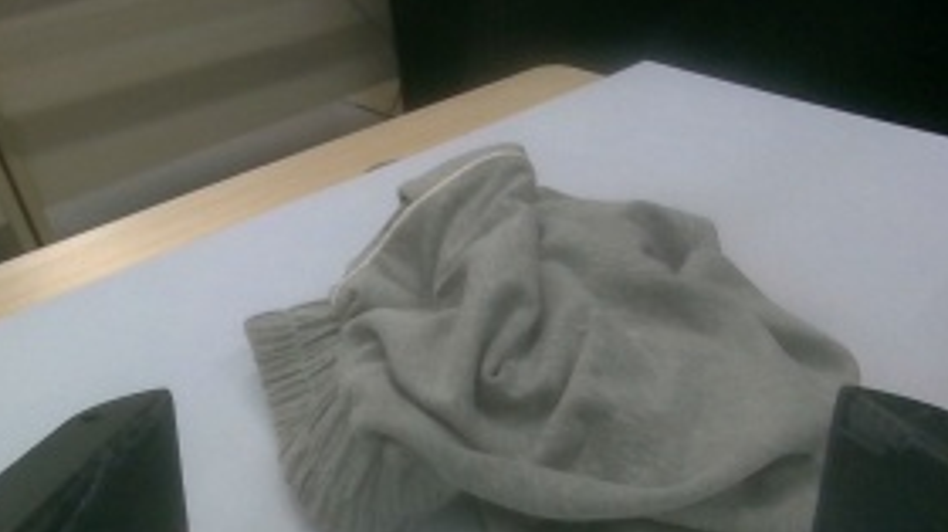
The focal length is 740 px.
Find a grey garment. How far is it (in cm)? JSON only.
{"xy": [553, 367], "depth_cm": 21.9}
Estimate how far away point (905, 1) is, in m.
0.628
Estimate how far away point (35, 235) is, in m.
1.412
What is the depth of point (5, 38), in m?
1.238
